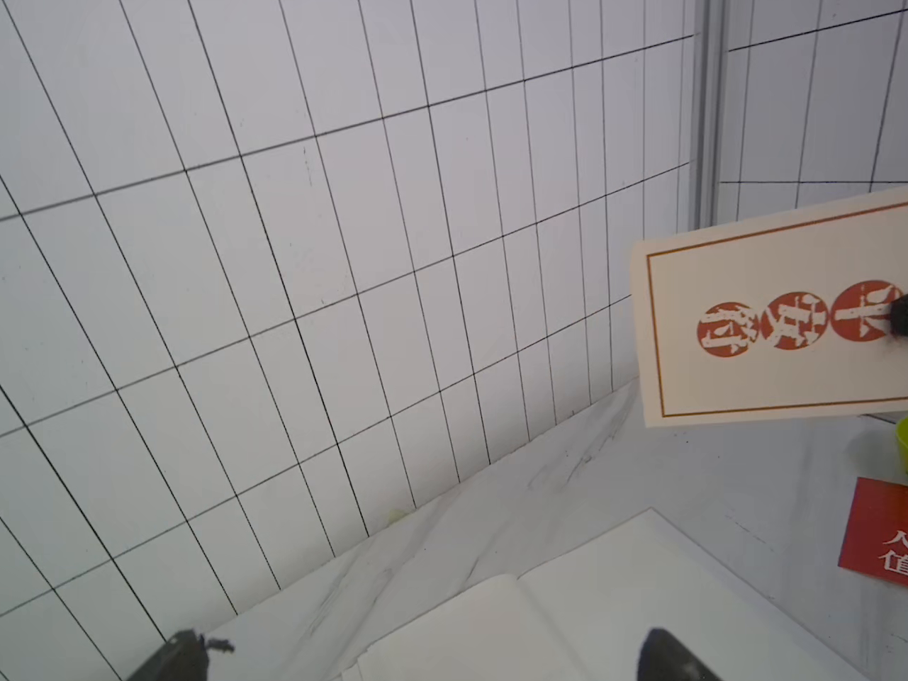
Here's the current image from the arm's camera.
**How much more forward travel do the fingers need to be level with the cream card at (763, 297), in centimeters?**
That'd be 15.7 cm.

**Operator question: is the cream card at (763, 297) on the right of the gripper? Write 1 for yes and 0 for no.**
1

